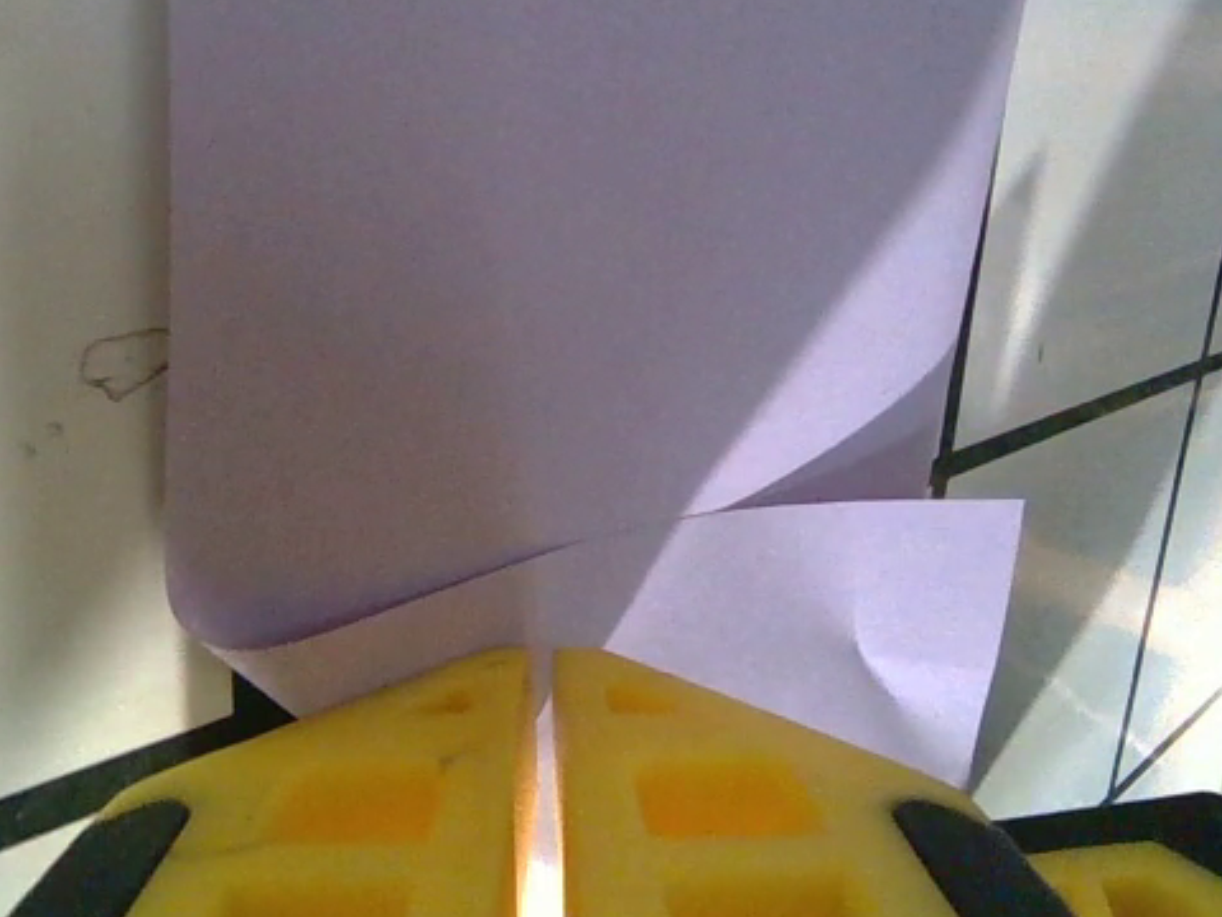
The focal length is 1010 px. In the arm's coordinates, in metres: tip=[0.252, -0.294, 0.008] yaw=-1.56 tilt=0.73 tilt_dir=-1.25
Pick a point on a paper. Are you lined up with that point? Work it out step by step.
Paper: pixel (846, 620)
Going straight down, the gripper lands at: (526, 689)
Error right in the image ≈ 0.045 m
Error up in the image ≈ -0.007 m (measured parallel to the ground, though from here the point appears above the landing spot)
Image right, in the arm's axes = (cos(yaw), sin(yaw)) = (cos(-1.56), sin(-1.56)) = (0.011, -1.000)
Image up, in the arm's axes = (-sin(yaw), cos(yaw)) = (1.000, 0.011)
Move = error right * image right + error up * image up = 0.045 * (0.011, -1.000) + (-0.007) * (1.000, 0.011) = (-0.007, -0.045) m
Goal = tip + move = (0.252, -0.294) + (-0.007, -0.045) = (0.245, -0.339) m
Length of the move = sqrt((-0.007)^2 + (-0.045)^2) = 0.046 m
Lined up (within 0.02 m)? 0.046 >= 0.02, so no
